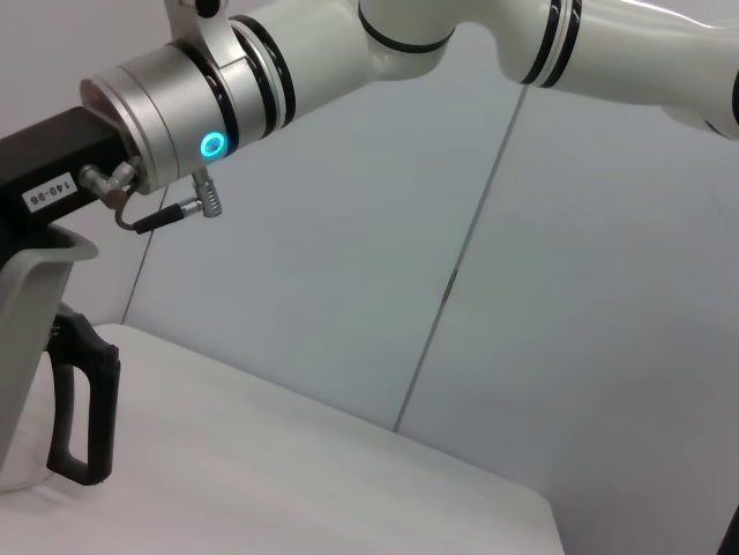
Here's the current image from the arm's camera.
Could you tell me how long the black handle @ column 75, row 346 is in the real world? No need to be exact.

Approx. 11cm

Before I do anything, I need to know how wide the black handle @ column 75, row 346 is. No need to be exact.

Approx. 4cm

What distance is the black handle @ column 75, row 346 from the camera at? No need to be exact.

Approx. 45cm

